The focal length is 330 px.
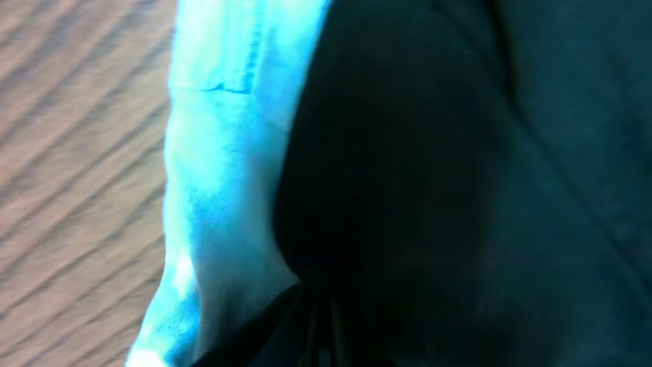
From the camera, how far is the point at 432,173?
0.095 metres

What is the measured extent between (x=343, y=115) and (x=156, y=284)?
0.079m

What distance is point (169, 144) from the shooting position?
9.1 cm

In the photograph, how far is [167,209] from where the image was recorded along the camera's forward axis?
97mm

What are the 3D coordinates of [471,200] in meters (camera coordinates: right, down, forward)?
(0.044, 0.005, 0.097)

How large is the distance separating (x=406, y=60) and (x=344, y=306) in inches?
2.51

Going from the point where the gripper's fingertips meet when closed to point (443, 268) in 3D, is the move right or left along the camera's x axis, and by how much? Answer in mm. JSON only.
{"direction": "right", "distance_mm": 37}

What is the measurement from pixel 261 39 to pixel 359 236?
60 millimetres

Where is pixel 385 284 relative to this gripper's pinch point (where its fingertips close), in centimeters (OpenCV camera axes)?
(1.9, -0.3, 0.7)

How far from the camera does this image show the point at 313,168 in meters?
0.093

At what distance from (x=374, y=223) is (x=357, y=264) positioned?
0.54 inches

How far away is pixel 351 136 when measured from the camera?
0.092 m

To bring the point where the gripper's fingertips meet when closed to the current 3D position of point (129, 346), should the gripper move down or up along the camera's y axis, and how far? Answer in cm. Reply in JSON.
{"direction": "down", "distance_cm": 2.0}

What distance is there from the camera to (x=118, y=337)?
109mm

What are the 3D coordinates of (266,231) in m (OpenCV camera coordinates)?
(-0.016, 0.014, 0.094)

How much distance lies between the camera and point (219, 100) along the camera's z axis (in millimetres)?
87

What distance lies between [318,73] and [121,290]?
9.1 centimetres

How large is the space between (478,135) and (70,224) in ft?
0.408

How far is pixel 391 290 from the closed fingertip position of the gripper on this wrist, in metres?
0.023

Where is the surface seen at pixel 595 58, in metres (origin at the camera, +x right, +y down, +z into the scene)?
(0.072, -0.033, 0.086)

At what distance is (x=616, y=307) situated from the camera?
0.336 ft

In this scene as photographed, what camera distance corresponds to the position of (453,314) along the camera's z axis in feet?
0.340
